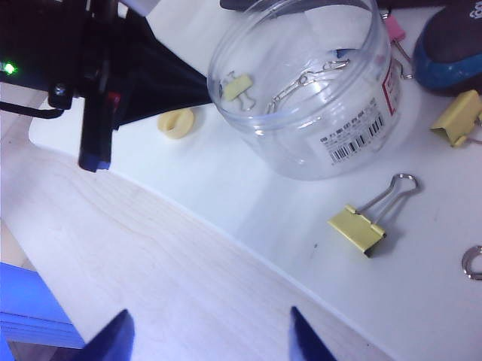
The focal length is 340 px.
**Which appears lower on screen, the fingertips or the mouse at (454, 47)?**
the fingertips

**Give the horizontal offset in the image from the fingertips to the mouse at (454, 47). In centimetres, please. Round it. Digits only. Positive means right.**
+11

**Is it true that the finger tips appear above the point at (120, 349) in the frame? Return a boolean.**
true

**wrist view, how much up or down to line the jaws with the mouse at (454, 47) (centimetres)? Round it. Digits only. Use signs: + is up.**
+5

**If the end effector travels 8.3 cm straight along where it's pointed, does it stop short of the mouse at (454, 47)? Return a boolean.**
true

